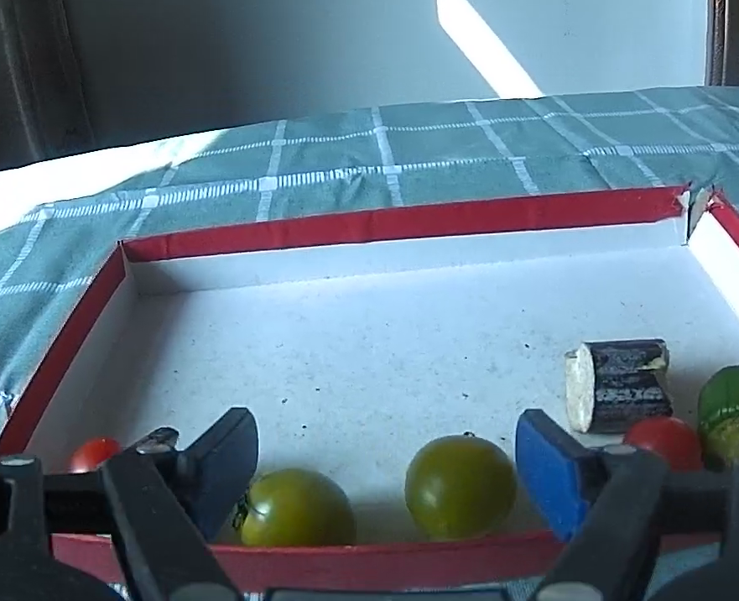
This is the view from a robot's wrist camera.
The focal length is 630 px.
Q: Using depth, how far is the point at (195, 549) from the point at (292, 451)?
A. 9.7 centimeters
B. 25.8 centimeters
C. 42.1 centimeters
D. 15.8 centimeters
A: D
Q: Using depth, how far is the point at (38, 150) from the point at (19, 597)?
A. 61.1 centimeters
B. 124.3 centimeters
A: B
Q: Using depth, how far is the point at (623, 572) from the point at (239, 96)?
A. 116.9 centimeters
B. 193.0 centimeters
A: A
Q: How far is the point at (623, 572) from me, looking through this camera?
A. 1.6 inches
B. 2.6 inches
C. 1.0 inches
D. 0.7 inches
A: B
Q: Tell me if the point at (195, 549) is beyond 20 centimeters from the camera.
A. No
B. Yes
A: A
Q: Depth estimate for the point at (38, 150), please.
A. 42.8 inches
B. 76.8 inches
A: A
